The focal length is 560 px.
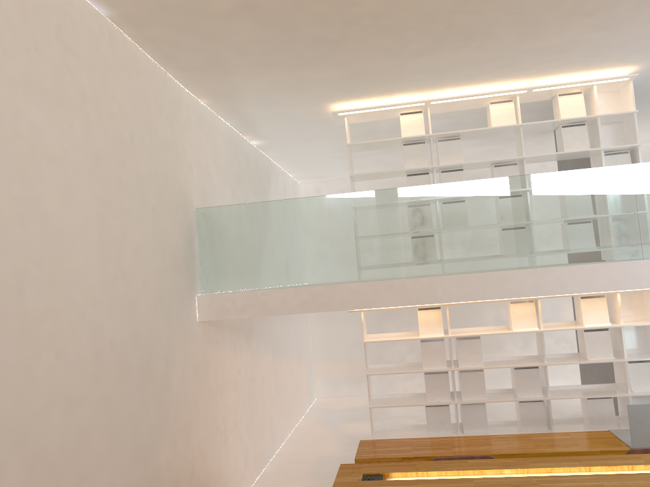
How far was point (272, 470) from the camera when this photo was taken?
6332 mm

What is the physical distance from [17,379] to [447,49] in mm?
3852

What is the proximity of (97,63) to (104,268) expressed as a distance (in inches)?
51.3

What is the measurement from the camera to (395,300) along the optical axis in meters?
4.59

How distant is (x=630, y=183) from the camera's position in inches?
176

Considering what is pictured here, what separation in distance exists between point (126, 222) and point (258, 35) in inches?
66.6

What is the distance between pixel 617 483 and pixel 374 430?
3871 mm

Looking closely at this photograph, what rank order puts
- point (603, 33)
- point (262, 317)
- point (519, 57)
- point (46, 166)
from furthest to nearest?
point (262, 317) → point (519, 57) → point (603, 33) → point (46, 166)

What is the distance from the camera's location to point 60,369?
9.56ft

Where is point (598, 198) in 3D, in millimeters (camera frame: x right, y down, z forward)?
(2183, -363, 4497)

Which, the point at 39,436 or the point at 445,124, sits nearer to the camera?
the point at 39,436

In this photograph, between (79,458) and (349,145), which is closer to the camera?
(79,458)

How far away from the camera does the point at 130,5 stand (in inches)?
142

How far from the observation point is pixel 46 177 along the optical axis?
2935 millimetres

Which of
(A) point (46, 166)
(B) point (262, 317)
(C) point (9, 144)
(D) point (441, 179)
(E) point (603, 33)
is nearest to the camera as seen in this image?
(C) point (9, 144)

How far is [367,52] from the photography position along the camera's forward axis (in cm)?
456

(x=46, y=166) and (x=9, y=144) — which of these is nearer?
(x=9, y=144)

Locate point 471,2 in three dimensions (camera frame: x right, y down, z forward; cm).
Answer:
(102, -169, 393)

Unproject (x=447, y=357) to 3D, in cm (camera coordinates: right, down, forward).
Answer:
(211, 197, 969)

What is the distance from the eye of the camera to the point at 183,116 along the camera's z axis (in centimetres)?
491

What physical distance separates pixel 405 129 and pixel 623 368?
320 centimetres

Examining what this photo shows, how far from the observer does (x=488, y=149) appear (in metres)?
8.70

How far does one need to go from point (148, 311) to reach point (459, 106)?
386cm
